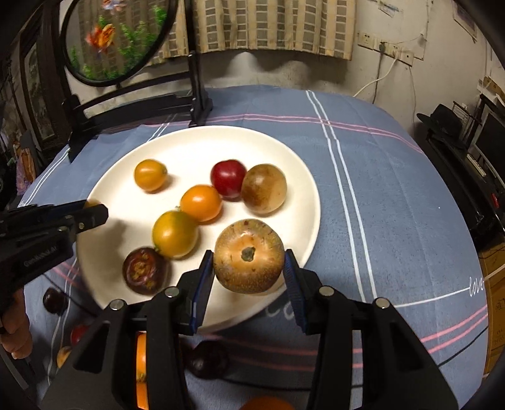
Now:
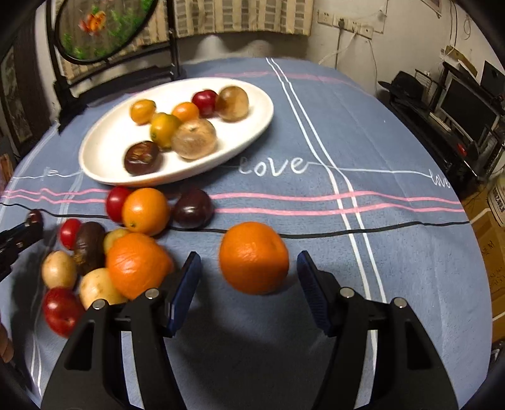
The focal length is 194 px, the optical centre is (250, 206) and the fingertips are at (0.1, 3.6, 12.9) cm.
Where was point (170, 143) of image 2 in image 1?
[180, 254]
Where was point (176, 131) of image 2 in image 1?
[188, 238]
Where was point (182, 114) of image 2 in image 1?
[199, 206]
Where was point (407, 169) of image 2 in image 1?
[450, 290]
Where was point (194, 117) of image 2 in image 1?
[215, 211]
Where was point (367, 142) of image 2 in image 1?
[419, 253]
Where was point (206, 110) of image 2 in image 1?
[232, 192]
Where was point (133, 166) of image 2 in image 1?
[136, 287]
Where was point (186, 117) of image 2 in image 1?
[204, 211]
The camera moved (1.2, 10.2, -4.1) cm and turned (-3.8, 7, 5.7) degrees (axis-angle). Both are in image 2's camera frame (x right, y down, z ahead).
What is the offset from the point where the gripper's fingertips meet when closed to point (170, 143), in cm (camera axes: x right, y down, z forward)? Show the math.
Match in image 1: (180, 254)
Lens distortion: too large to triangulate
Depth ≈ 18.2 cm
Right of the camera ≈ -8.2 cm
Down from the camera ≈ -6.5 cm
Offset = (right, down, depth) − fingertips = (-8.2, -6.5, 18.2) − (0.1, 3.6, 12.9) = (-8.3, -10.1, 5.3) cm
Would closing now pinch that exact spot? no
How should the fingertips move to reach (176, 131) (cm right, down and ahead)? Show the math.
Match in image 1: (188, 238)
Lens distortion: too large to triangulate
Depth ≈ 17.2 cm
Right of the camera ≈ -7.3 cm
Down from the camera ≈ -7.4 cm
Offset = (right, down, depth) − fingertips = (-7.3, -7.4, 17.2) − (0.1, 3.6, 12.9) = (-7.4, -11.0, 4.3) cm
Would closing now pinch that exact spot? no
